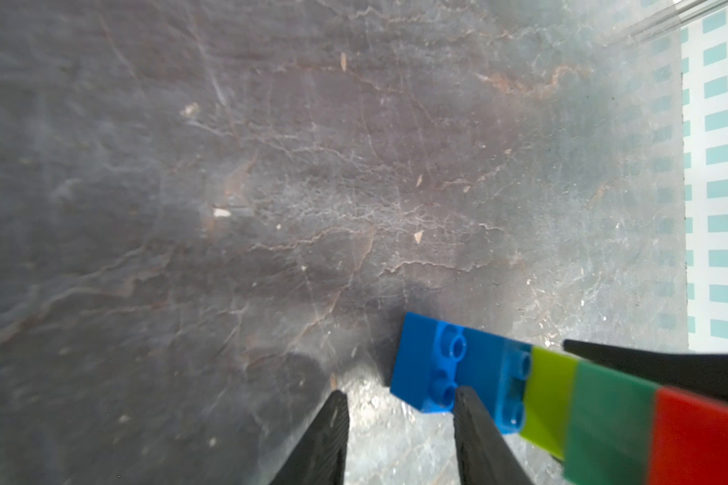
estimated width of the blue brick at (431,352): 24 millimetres
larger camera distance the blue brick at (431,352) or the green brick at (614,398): the blue brick
